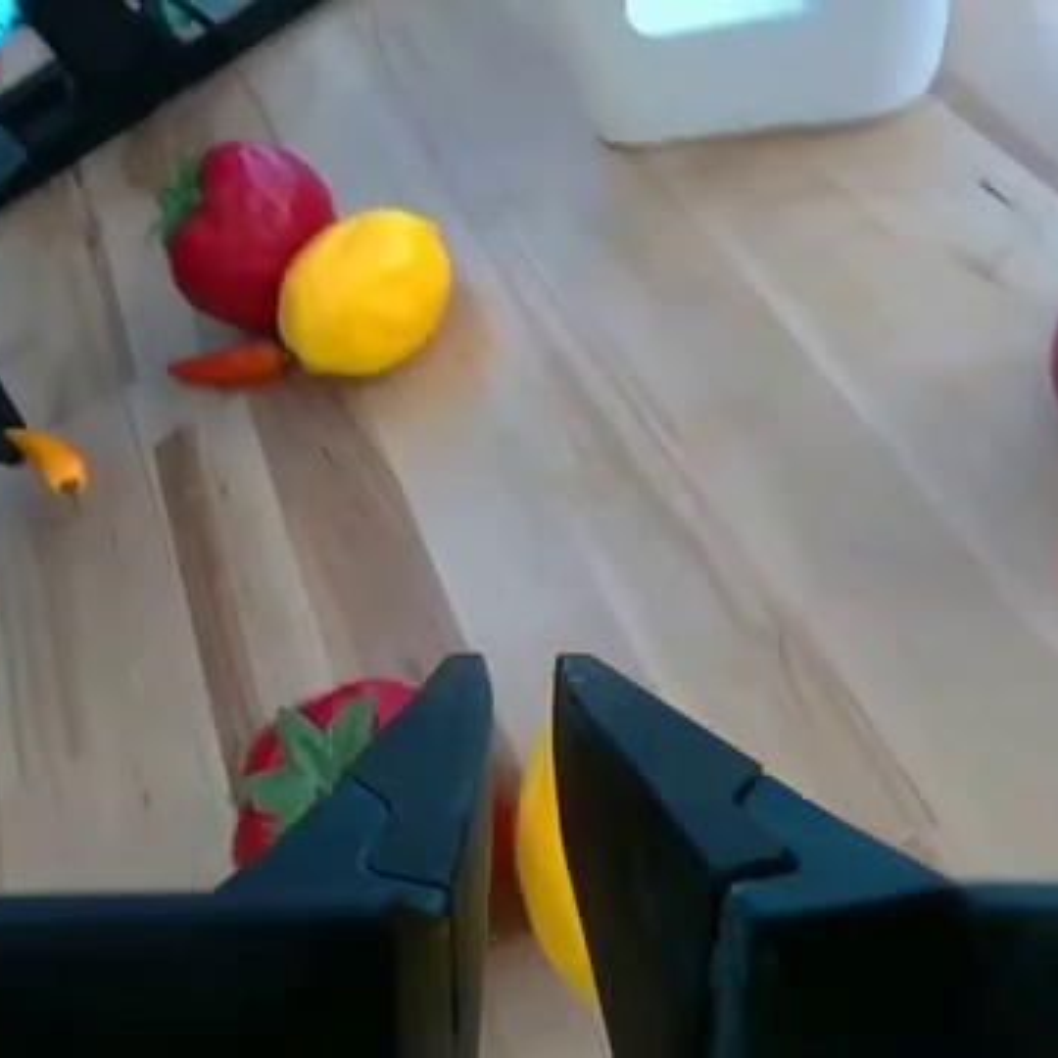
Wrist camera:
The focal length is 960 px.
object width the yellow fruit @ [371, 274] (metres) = 0.060
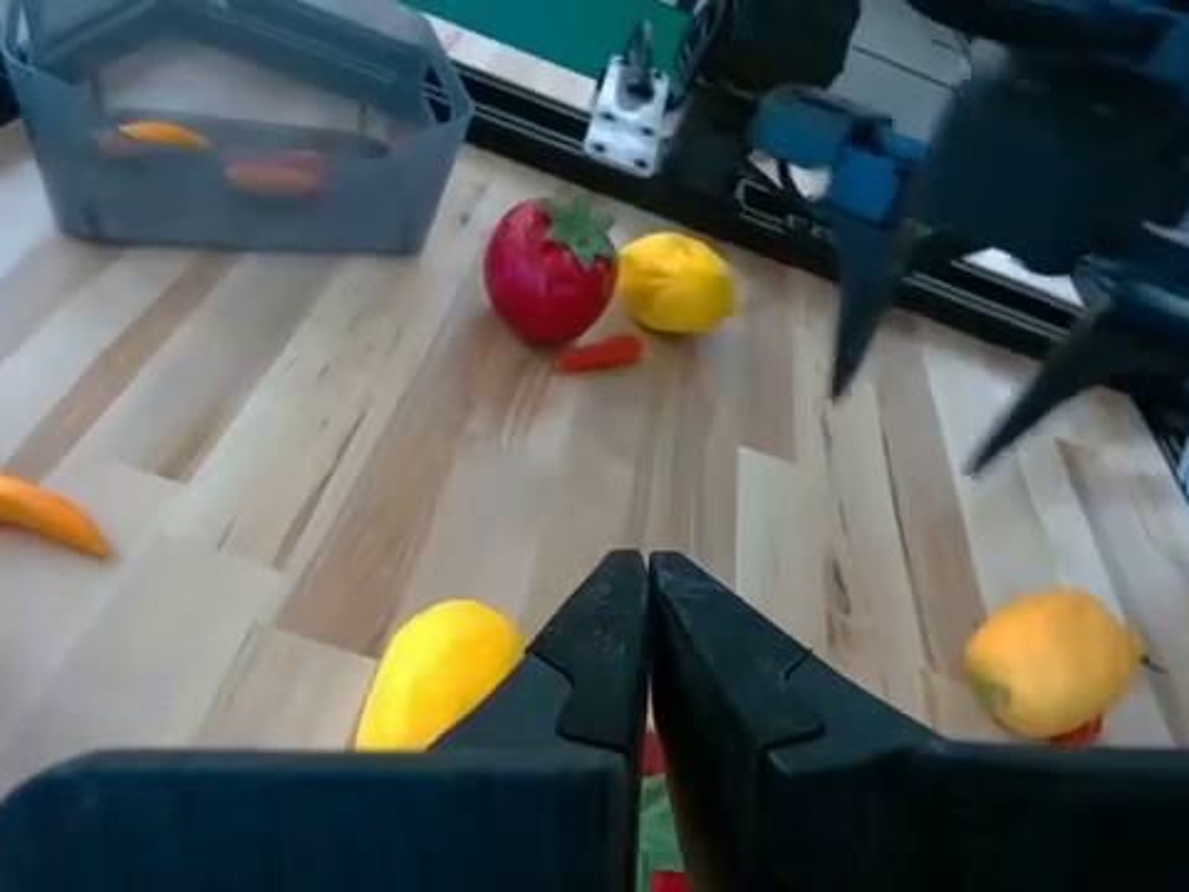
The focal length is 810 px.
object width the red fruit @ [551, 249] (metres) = 0.063
